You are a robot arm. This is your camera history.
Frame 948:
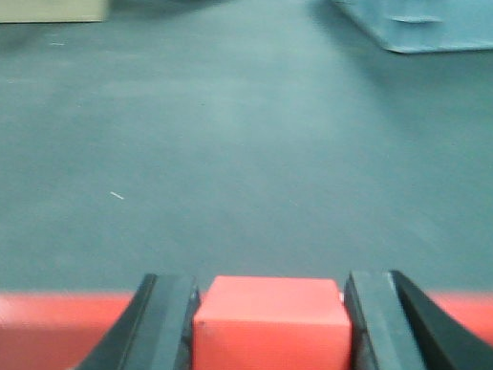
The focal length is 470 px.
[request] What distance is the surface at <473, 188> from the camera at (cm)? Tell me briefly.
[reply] That's 50.5 centimeters.
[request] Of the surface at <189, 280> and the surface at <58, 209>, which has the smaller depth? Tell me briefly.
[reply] Should be the surface at <189, 280>.
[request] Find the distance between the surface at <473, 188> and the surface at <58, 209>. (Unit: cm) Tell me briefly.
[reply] Around 43.4 centimeters.
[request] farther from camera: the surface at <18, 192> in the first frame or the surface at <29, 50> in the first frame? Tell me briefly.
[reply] The surface at <29, 50> in the first frame, it's more distant.
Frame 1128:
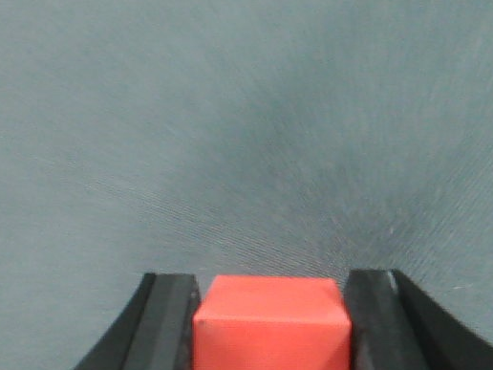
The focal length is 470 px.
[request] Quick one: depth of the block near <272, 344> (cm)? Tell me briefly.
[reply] The camera is 10.2 centimeters from the block near <272, 344>.
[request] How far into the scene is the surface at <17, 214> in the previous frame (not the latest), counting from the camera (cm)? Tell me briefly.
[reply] 48.5 centimeters, roughly.
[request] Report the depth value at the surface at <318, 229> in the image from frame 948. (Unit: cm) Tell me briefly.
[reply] I'd say 45.1 centimeters.
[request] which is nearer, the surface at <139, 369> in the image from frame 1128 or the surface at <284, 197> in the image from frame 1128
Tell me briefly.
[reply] The surface at <139, 369> in the image from frame 1128 is closer.
